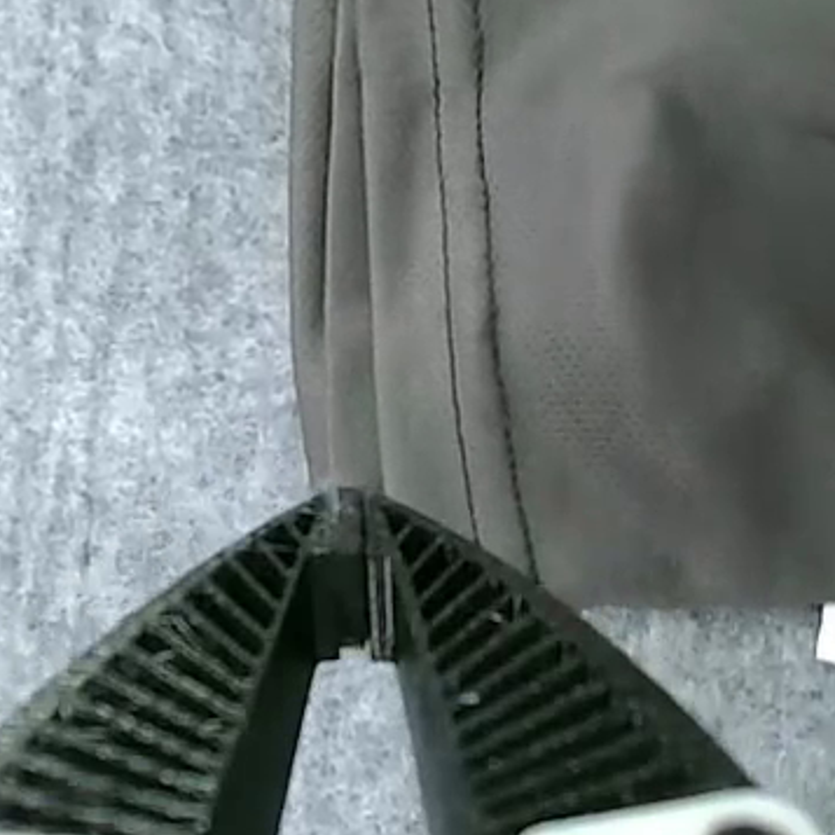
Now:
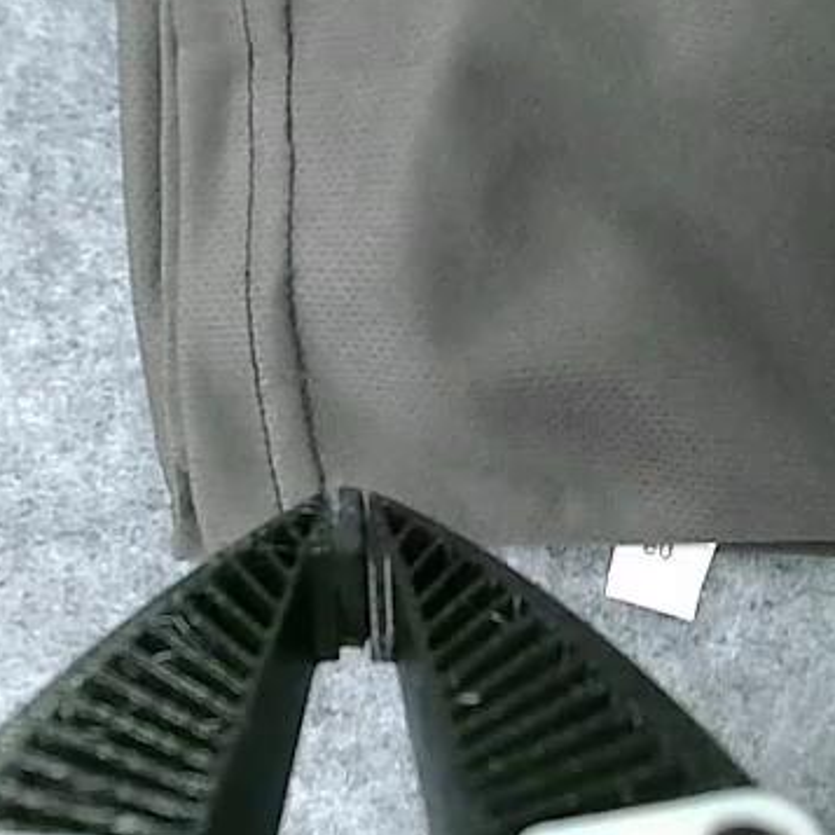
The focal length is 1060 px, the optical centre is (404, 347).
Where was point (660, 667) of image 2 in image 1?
[807, 753]
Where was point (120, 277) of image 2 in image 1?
[272, 311]
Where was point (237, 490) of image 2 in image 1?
hidden
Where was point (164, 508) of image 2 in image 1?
hidden
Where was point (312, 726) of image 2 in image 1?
hidden
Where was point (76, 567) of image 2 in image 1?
hidden
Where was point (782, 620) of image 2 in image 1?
out of view
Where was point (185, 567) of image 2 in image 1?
hidden
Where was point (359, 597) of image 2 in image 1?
on the gripper
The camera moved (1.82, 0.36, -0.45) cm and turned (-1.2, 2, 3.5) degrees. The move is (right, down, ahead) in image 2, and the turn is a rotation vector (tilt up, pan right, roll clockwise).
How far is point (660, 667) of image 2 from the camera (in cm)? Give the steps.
Same point in image 1: (807, 753)
Lens distortion: small
Corrected for the turn = (807, 753) rotated by (1.2, -2, -3.5) degrees = (785, 699)
Parallax in x = 785 - 660 = 125 px
Pixels from centre = 785 - 404 = 381 px
Depth = (focal length * move right - pixels from centre * move ahead) / parallax = (1060 * 1.82 - 381 * (-0.45)) / 125 = (1929.2 - (-171.45)) / 125 = 2100.65 / 125 = 16.8 cm
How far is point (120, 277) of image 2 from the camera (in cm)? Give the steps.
Same point in image 1: (272, 311)
Lens distortion: small
Corrected for the turn = (272, 311) rotated by (1.2, -2, -3.5) degrees = (231, 298)
Parallax in x = 231 - 120 = 111 px
Pixels from centre = 231 - 404 = -173 px
Depth = (focal length * move right - pixels from centre * move ahead) / parallax = (1060 * 1.82 - (-173) * (-0.45)) / 111 = (1929.2 - 77.85) / 111 = 1851.35 / 111 = 16.7 cm
